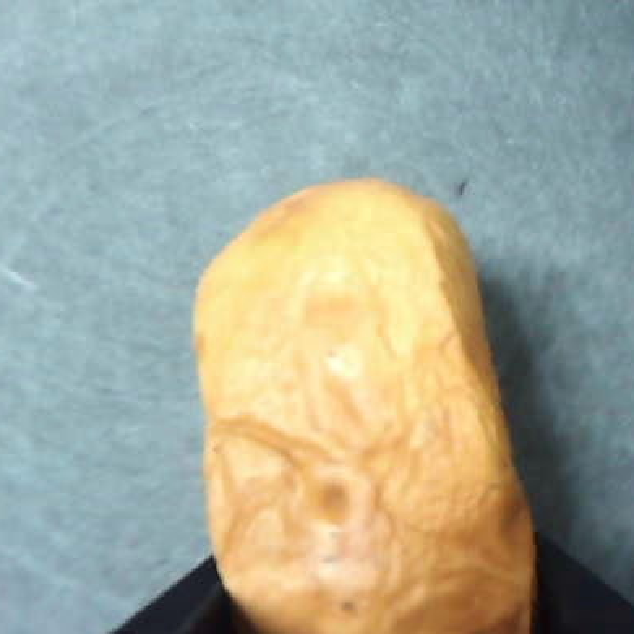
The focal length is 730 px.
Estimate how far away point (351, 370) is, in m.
0.096
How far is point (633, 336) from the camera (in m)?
0.155
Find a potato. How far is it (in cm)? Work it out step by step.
Position in the image: (357, 471)
Opposite edges: (207, 503), (507, 435)
Apparent size = √((507 − 207)² + (503 − 435)²) = 308 px
Physical size ≈ 4.2 cm
Distance = focal length × physical size ÷ apparent size = 730 × 4.2 ÷ 308 = 10.0 cm
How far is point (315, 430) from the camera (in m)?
0.095
